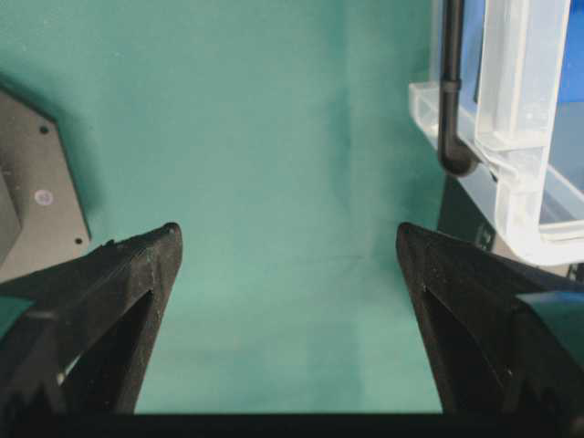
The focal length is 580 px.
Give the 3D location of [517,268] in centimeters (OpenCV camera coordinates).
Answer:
(4.9, 1.1, 12.1)

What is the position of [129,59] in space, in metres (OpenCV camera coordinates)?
(-0.094, -0.095, 0.354)

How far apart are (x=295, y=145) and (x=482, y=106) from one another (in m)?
0.177

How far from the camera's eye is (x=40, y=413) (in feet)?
0.306

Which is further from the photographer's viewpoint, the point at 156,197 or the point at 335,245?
the point at 335,245

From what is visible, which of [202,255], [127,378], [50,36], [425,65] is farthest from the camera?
[202,255]

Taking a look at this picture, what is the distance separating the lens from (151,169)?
39.2 centimetres

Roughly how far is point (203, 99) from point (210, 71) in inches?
0.72

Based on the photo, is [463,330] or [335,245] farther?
[335,245]

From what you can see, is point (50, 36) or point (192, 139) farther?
point (192, 139)

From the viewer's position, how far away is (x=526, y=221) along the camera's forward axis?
0.801 feet

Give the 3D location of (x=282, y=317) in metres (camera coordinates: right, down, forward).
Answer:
(0.000, 0.082, 0.466)

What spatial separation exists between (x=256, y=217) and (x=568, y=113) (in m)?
0.225

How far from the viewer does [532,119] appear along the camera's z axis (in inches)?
8.71

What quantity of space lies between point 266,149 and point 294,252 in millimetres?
87

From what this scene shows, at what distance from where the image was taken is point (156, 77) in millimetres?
361

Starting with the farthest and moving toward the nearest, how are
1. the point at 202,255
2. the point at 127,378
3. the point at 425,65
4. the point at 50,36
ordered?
the point at 202,255, the point at 425,65, the point at 50,36, the point at 127,378

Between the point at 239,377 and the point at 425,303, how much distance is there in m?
0.372

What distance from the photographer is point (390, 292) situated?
1.522ft

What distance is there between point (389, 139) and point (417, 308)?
0.257 m

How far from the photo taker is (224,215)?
16.32 inches

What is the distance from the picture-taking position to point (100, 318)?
11.9 cm

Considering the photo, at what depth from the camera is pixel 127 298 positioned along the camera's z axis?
135 mm
